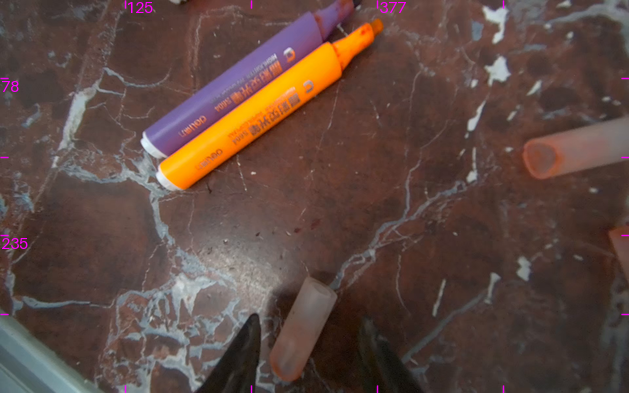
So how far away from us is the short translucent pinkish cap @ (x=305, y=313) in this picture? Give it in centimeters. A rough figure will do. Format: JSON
{"answer_cm": 10}
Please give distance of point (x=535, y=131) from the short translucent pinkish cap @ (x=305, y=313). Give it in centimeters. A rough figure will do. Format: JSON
{"answer_cm": 12}
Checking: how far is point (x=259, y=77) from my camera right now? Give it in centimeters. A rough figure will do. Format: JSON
{"answer_cm": 10}
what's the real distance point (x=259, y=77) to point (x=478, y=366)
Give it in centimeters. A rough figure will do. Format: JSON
{"answer_cm": 15}
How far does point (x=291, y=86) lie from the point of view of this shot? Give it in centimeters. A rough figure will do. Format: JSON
{"answer_cm": 10}
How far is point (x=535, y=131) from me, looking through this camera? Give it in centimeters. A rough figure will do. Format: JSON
{"answer_cm": 10}
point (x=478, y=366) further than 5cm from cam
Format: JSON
{"answer": true}
